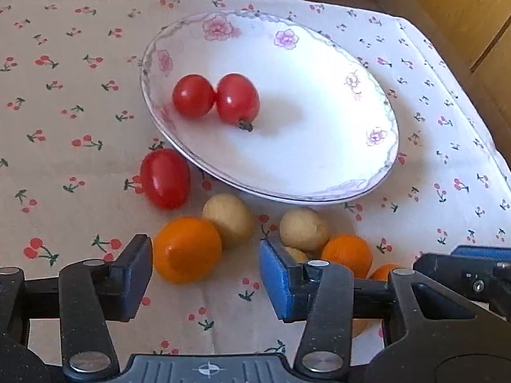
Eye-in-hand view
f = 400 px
Q: Looking at the picture, what's the actual width of the tomato at [164, 170]?
A. 4.4 cm
B. 2.7 cm
C. 7.3 cm
A: B. 2.7 cm
Q: What's the depth of the white floral plate in this frame?
A. 27.8 cm
B. 7.6 cm
C. 14.5 cm
A: A. 27.8 cm
Q: distance from camera to the orange at [187, 246]?
A. 56.4 cm
B. 98.3 cm
C. 18.5 cm
D. 32.3 cm
A: C. 18.5 cm
